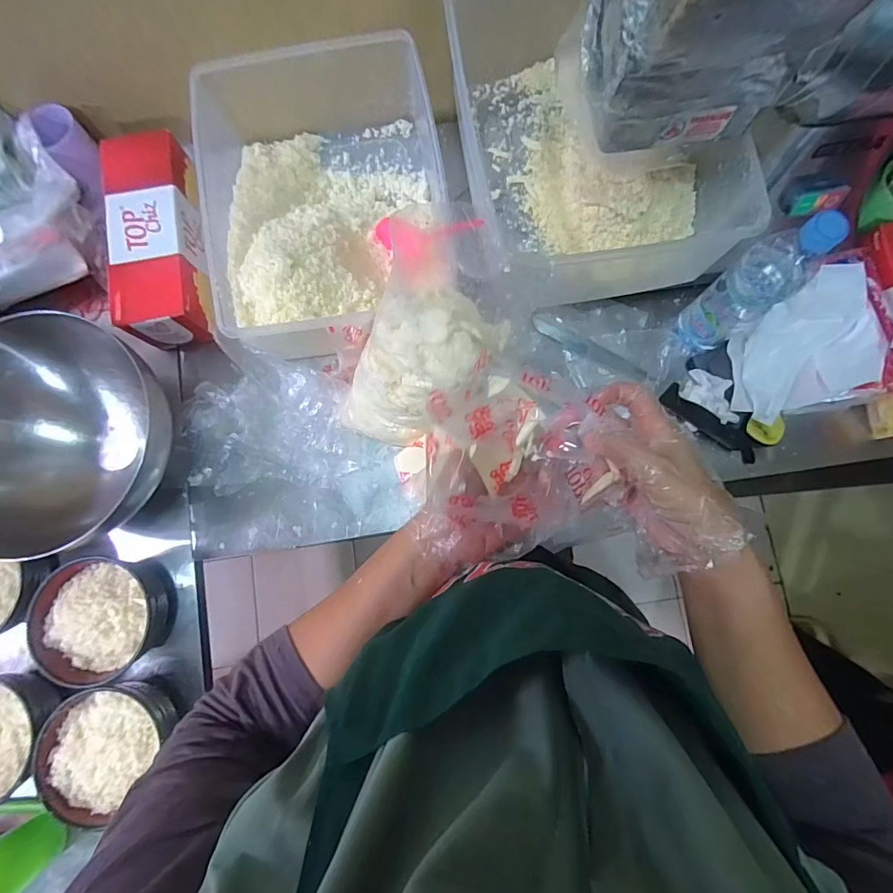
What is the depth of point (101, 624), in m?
0.527
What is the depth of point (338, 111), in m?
0.541
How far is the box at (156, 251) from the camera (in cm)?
60.8
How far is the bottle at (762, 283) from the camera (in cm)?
51.0
